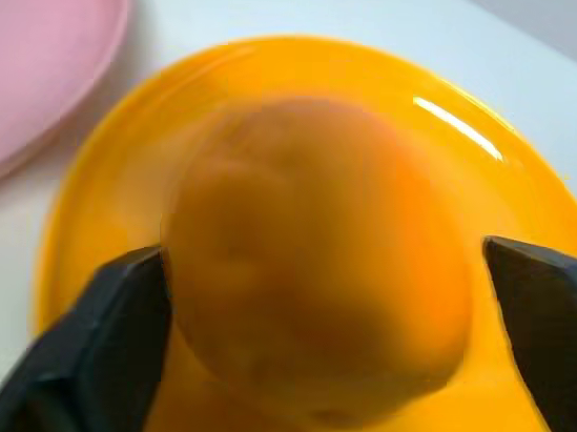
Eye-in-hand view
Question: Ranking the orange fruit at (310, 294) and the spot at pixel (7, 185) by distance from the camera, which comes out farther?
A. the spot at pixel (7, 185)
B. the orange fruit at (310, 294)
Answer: A. the spot at pixel (7, 185)

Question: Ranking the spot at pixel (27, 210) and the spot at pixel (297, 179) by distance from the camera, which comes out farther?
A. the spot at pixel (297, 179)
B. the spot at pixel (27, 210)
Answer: B. the spot at pixel (27, 210)

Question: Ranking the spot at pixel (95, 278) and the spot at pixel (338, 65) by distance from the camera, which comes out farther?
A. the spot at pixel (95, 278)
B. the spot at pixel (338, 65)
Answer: B. the spot at pixel (338, 65)

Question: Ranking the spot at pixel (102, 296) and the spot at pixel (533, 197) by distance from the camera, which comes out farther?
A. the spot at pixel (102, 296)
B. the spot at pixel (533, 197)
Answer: B. the spot at pixel (533, 197)

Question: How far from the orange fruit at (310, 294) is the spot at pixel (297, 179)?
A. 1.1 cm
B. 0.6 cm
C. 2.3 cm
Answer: C. 2.3 cm

